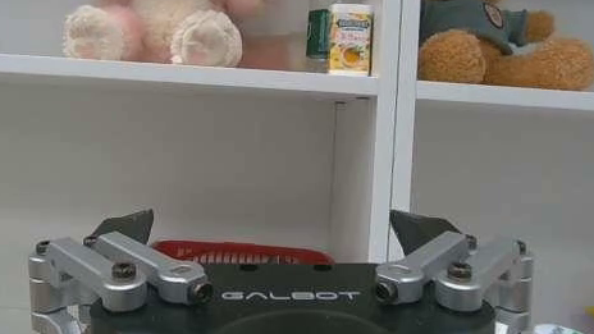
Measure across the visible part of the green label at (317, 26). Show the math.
Real size ≈ 5.6 cm
Endpoints: (317, 10), (317, 58)
Size in the image = 58 − 10 = 48 px
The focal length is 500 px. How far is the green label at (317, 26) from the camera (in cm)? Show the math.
Distance = focal length × real size ÷ size in the image = 500 × 5.6 ÷ 48 = 58.3 cm
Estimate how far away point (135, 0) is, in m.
0.62
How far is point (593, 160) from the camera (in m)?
0.73
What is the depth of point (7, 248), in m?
0.72
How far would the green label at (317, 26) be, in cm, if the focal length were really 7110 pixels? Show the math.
Distance = focal length × real size ÷ size in the image = 7110 × 5.6 ÷ 48 = 829.5 cm
